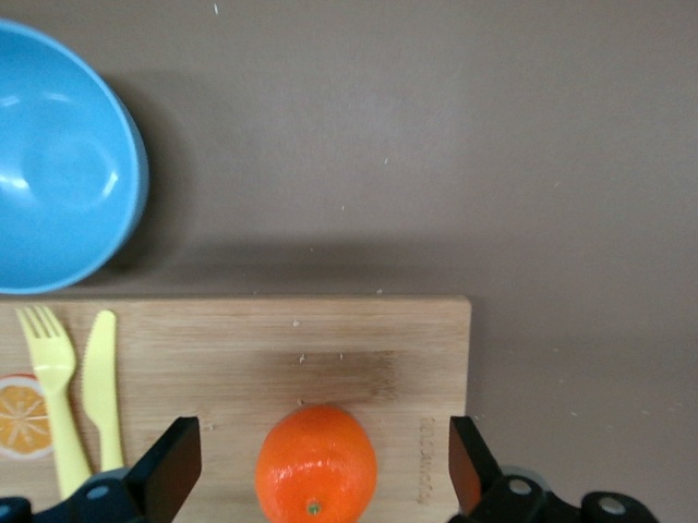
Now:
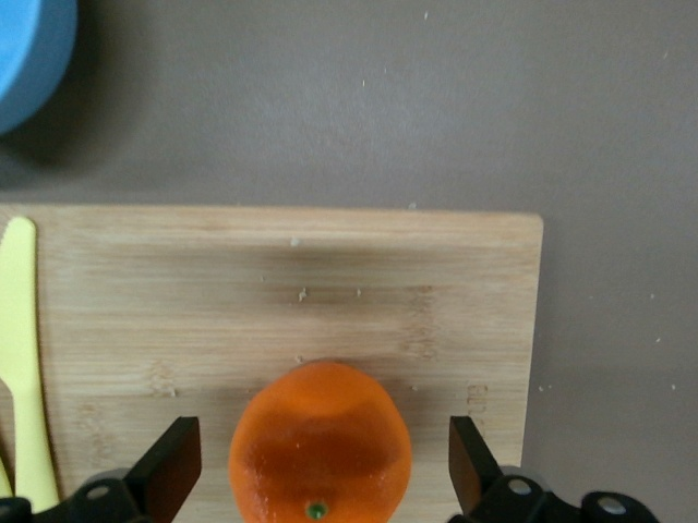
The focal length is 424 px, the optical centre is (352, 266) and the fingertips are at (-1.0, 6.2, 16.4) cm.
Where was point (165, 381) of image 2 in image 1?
[205, 419]
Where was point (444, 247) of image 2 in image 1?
[401, 324]
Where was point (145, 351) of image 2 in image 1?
[191, 399]
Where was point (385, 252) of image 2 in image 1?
[359, 328]
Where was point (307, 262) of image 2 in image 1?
[304, 336]
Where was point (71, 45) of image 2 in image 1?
[147, 193]
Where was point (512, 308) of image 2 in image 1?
[450, 365]
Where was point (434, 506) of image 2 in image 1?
[398, 503]
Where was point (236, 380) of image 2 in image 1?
[256, 418]
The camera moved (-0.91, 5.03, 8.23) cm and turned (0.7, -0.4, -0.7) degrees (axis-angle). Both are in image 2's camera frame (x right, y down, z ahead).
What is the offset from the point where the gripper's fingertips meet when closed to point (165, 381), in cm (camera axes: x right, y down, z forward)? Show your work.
Same point in image 1: (205, 419)
Lens distortion: small
Without the rotation = (205, 419) rotated by (-0.7, 0.4, 0.7) degrees = (206, 423)
Disparity in y = 423 − 381 = 42 px
Pixels from centre = 423 − 266 = 157 px
Depth = (focal length × move down − pixels from centre × move ahead) ÷ disparity = (424 × 5.03 − 157 × 8.23) ÷ 42 = (2132.72 − 1292.11) ÷ 42 = 840.61 ÷ 42 = 20.0 cm
Right of the camera = (x − centre x) × depth ÷ focal length = (165 − 352) × 20.0 ÷ 424 = -8.8 cm
Down from the camera = (y − centre y) × depth ÷ focal length = (381 − 266) × 20.0 ÷ 424 = 5.4 cm
Offset = (right, down, depth) − fingertips = (-8.8, 5.4, 20.0) − (-1.0, 6.2, 16.4) = (-7.8, -0.8, 3.6) cm
Between the fingers? no
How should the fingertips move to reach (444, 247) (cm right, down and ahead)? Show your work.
Same point in image 1: (401, 324)
Lens distortion: small
Without the rotation = (401, 324) rotated by (-0.7, 0.4, 0.7) degrees = (403, 330)
Disparity in y = 330 − 247 = 83 px
Pixels from centre = 330 − 266 = 64 px
Depth = (focal length × move down − pixels from centre × move ahead) ÷ disparity = (424 × 5.03 − 64 × 8.23) ÷ 83 = (2132.72 − 526.72) ÷ 83 = 1606 ÷ 83 = 19.3 cm
Right of the camera = (x − centre x) × depth ÷ focal length = (444 − 352) × 19.3 ÷ 424 = 4.2 cm
Down from the camera = (y − centre y) × depth ÷ focal length = (247 − 266) × 19.3 ÷ 424 = -0.9 cm
Offset = (right, down, depth) − fingertips = (4.2, -0.9, 19.3) − (-1.0, 6.2, 16.4) = (5.2, -7.1, 2.9) cm
Between the fingers? no
